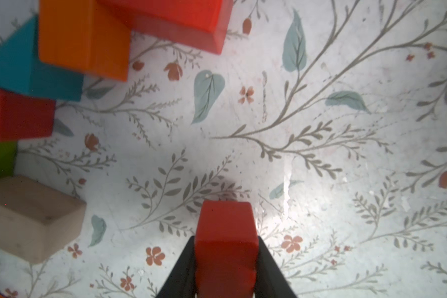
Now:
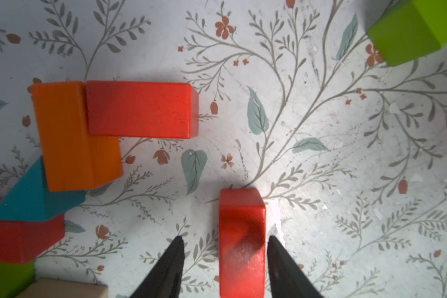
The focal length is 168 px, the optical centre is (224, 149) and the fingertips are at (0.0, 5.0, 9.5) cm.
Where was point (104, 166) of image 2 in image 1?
[107, 53]
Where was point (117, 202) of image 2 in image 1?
[114, 112]
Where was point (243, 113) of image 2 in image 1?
[279, 40]
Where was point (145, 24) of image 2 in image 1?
out of view
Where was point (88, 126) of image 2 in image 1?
out of view
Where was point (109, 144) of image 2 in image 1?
[118, 34]
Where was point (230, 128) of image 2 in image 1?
[259, 56]
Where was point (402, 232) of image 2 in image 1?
[427, 232]
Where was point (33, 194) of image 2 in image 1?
[20, 58]
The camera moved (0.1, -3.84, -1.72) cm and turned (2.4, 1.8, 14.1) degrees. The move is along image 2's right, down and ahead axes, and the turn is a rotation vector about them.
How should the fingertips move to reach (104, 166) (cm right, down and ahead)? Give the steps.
Match in image 1: (107, 53)
Lens distortion: small, but non-square pixels can throw off triangulation
Depth: about 10.9 cm
Right of the camera = (x - centre x) * depth / focal length = (104 - 224) * 10.9 / 168 = -7.8 cm
Down from the camera = (y - centre y) * depth / focal length = (166 - 149) * 10.9 / 168 = 1.1 cm
From the fingertips = (right, down, depth) - fingertips = (-7.8, 1.1, 10.9) - (0.0, 5.0, 9.5) = (-7.8, -3.9, 1.4) cm
If I closed now, would that point be between the fingertips? no
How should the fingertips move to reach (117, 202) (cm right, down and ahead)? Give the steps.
Match in image 1: (114, 112)
Lens distortion: small, but non-square pixels can throw off triangulation
Depth: about 13.1 cm
Right of the camera: about -8.4 cm
Down from the camera: about 3.9 cm
From the fingertips = (right, down, depth) - fingertips = (-8.4, 3.9, 13.1) - (0.0, 5.0, 9.5) = (-8.4, -1.1, 3.6) cm
If I closed now, would that point be between the fingertips? no
